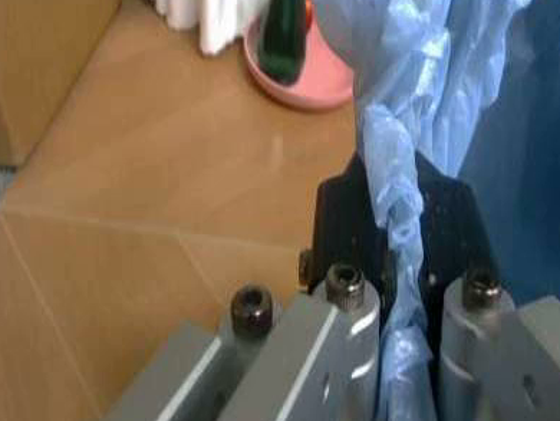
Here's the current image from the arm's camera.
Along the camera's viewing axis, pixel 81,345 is 49.4 cm out.
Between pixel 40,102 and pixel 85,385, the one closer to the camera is pixel 85,385.
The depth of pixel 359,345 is 9.1 cm.
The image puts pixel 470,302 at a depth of 8.5 cm.
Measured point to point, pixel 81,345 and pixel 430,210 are 45.8 cm apart.
